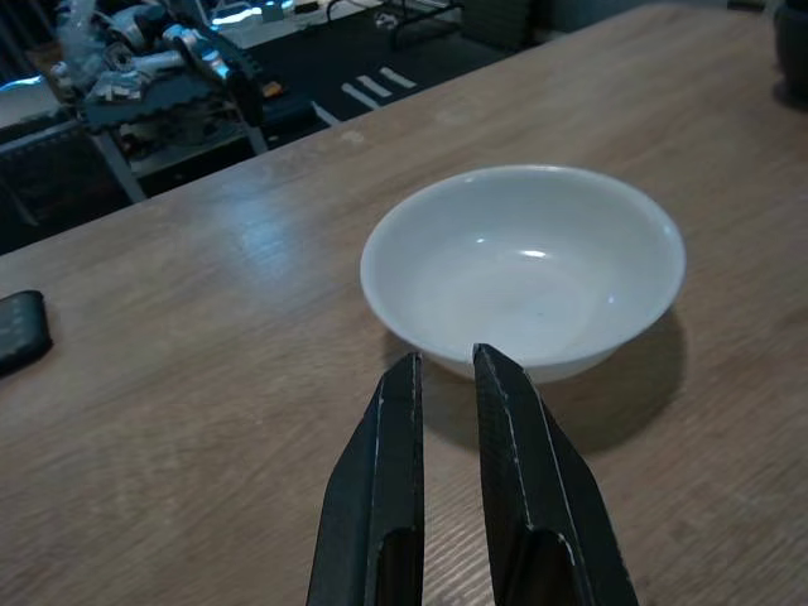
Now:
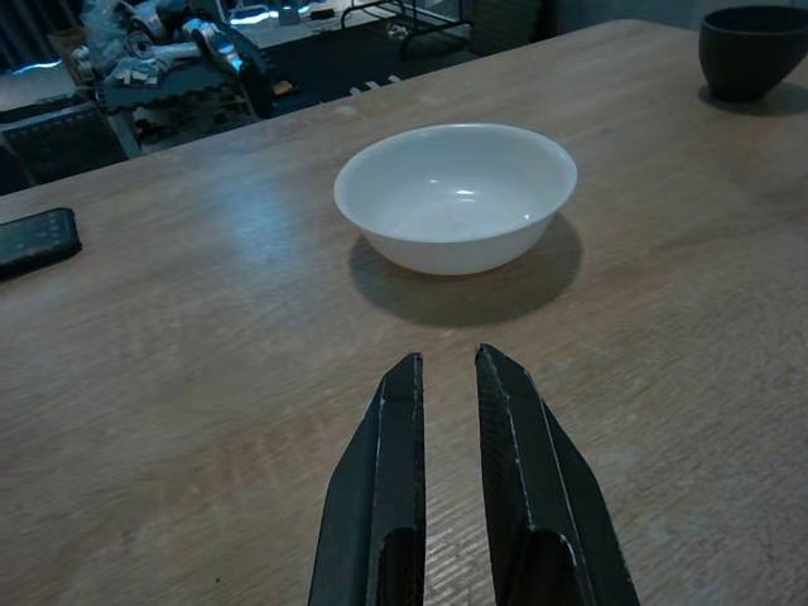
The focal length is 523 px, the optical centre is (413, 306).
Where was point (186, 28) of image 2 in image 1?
[166, 35]
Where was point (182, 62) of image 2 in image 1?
[165, 73]
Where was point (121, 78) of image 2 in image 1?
[103, 95]
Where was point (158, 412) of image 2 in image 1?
out of view
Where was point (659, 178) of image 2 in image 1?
[759, 217]
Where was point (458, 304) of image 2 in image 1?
hidden
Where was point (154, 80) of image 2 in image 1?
[137, 94]
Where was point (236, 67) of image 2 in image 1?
[222, 75]
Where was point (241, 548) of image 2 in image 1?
out of view
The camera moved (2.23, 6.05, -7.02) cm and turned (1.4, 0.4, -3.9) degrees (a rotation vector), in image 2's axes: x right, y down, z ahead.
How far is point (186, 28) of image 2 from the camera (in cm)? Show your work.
In image 1: (166, 35)
Lens distortion: small
Without the rotation = (166, 35) rotated by (-1.4, -0.4, 3.9) degrees = (183, 34)
Disparity in y = 34 - 28 = 6 px, too small to triangulate
Depth by eye ~ 168.3 cm
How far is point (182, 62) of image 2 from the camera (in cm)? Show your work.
In image 1: (165, 73)
Lens distortion: small
Without the rotation = (165, 73) rotated by (-1.4, -0.4, 3.9) degrees = (179, 71)
Disparity in y = 71 - 62 = 9 px, too small to triangulate
Depth by eye ~ 162.0 cm
